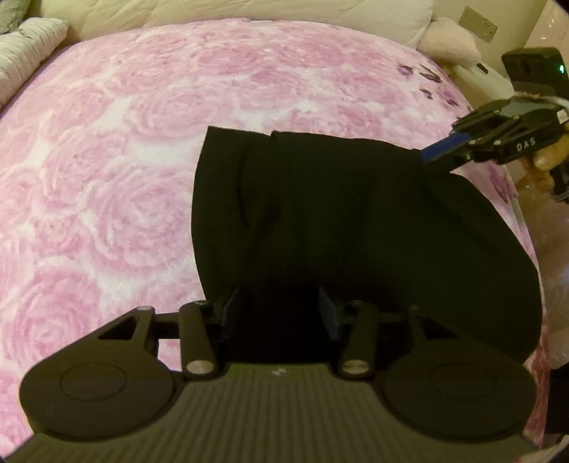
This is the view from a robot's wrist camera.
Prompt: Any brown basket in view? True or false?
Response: false

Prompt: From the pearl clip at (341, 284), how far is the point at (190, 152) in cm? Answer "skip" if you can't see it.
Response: skip

